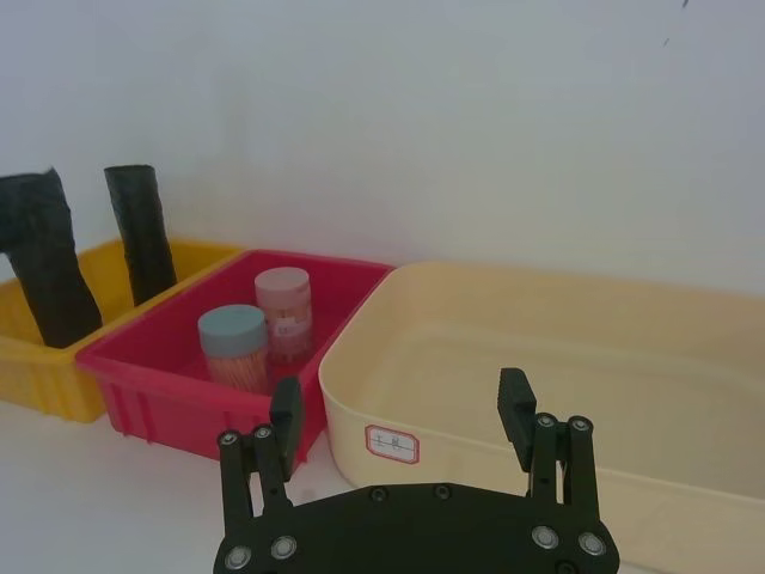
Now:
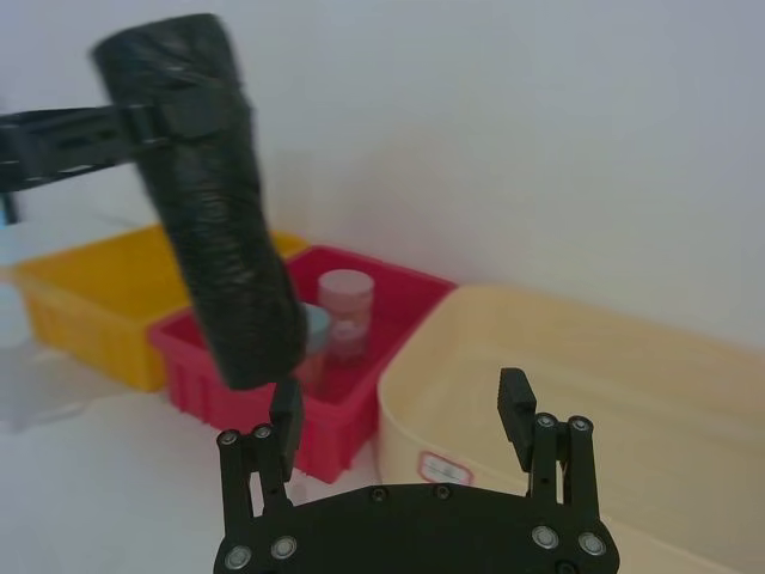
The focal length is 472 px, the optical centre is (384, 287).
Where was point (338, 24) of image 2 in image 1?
[237, 23]
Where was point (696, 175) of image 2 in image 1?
[597, 129]
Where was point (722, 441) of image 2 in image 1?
[657, 375]
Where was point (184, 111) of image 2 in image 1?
moved
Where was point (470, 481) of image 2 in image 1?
[417, 447]
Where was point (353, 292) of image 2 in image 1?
[290, 288]
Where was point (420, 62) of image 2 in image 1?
[323, 52]
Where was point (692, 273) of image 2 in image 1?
[609, 222]
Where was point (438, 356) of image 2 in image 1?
[383, 339]
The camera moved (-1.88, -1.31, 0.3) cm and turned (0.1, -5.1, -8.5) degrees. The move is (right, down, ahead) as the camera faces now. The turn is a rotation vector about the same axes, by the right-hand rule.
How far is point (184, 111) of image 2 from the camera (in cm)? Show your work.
In image 1: it moved, so can't triangulate
Depth ≈ 18.1 cm
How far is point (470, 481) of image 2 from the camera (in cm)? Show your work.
In image 1: (417, 447)
Lens distortion: small
With the camera's turn undone = (417, 447) rotated by (-0.1, 5.1, 8.5) degrees = (435, 455)
Disparity in x = 435 − 470 = -35 px
Pixels from centre = 435 − 384 = 51 px
Depth = (focal length × move right − pixels from centre × move ahead) ÷ disparity = (472 × (-1.88) − 51 × 0.3) ÷ (-35) = (-887.36 − 15.3) ÷ (-35) = -902.66 ÷ (-35) = 25.8 cm
